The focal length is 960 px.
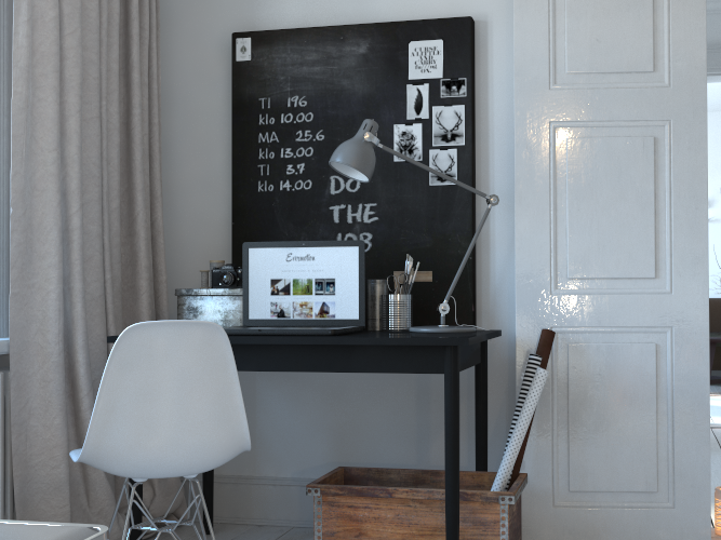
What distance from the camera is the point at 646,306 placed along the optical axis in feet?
10.7

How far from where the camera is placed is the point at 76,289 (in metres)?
3.19

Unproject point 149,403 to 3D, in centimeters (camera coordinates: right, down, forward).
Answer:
(-53, 34, 247)

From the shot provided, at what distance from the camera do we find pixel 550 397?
10.8 feet

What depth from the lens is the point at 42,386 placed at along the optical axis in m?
3.12

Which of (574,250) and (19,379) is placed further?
(574,250)

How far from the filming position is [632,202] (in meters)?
3.27

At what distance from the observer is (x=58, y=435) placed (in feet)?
10.3

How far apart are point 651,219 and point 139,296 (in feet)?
6.07

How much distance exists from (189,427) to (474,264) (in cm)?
138

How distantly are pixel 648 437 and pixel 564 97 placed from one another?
3.99 feet

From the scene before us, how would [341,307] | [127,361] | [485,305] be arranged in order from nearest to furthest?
[127,361]
[341,307]
[485,305]

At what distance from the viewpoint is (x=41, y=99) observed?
10.3ft

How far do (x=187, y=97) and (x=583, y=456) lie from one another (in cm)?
207

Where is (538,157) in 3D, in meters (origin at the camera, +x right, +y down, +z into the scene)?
(0.62, -0.39, 3.32)

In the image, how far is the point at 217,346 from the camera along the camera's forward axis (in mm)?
2513

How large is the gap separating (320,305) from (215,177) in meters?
0.85

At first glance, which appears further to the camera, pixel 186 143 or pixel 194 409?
pixel 186 143

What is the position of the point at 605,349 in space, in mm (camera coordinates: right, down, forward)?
(850, 276, 3269)

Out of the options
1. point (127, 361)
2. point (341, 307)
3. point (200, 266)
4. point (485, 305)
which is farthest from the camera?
point (200, 266)

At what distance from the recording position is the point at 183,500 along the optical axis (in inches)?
146

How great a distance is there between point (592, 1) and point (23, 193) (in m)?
2.00

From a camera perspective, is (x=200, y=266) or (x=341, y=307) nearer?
(x=341, y=307)
